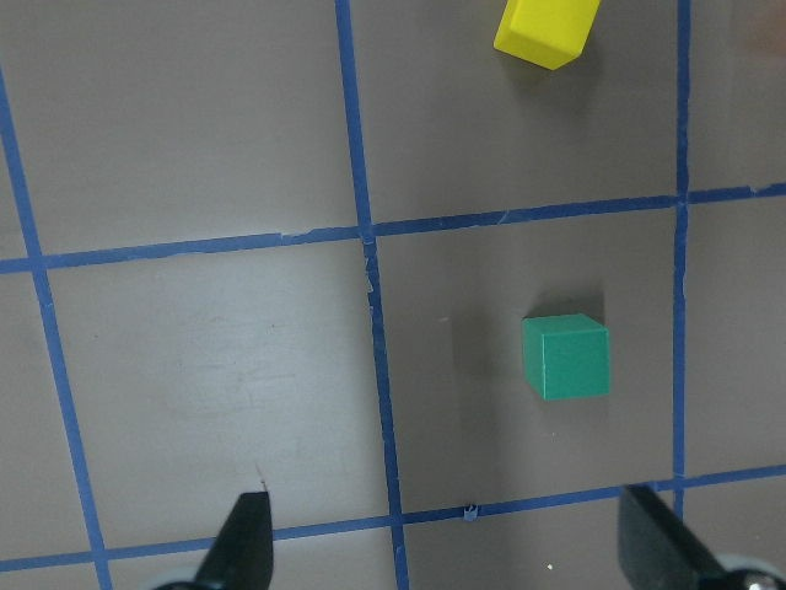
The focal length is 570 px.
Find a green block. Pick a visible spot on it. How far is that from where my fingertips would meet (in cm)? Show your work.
Where the fingertips would meet: pixel (440, 501), depth ≈ 16.0 cm
Green block: pixel (565, 357), depth ≈ 39.9 cm
Ahead = object depth - fingertip depth = 39.9 - 16.0 = 23.9 cm
Right of the fingertips ≈ 10.6 cm
Down from the fingertips ≈ -1.6 cm
Total distance = √(ahead² + right² + down²) = √(23.9² + 10.6² + (-1.6)²) = 26.2 cm
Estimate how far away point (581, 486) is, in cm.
47.6
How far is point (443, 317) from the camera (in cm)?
43.9
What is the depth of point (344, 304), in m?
0.431
